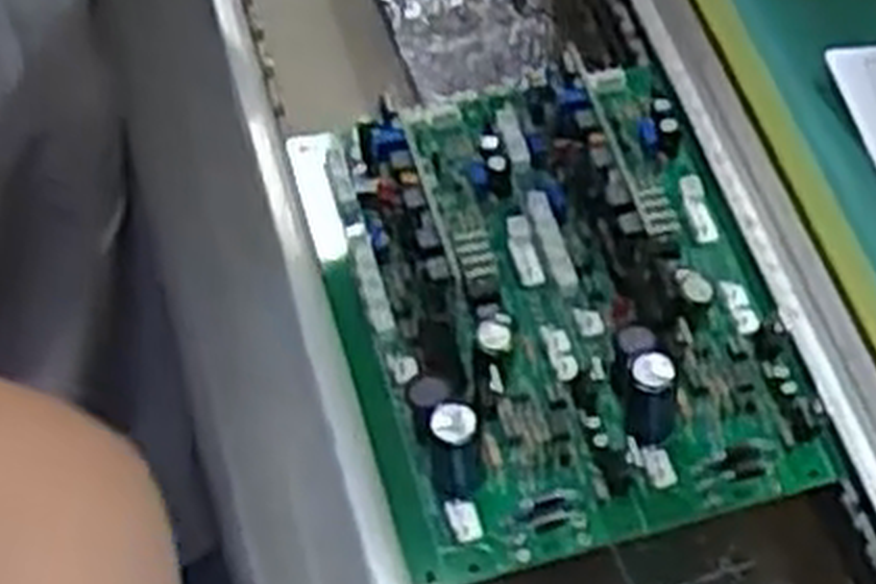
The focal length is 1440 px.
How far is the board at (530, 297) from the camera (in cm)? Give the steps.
Edge pixels: (497, 89), (630, 540)
Physical size: about 14.8 cm
Size in the image = sqrt((630 - 497)^2 + (540 - 89)^2) = 470 px
Distance from the camera = focal length * physical size / size in the image = 1440 * 14.8 / 470 = 45.3 cm
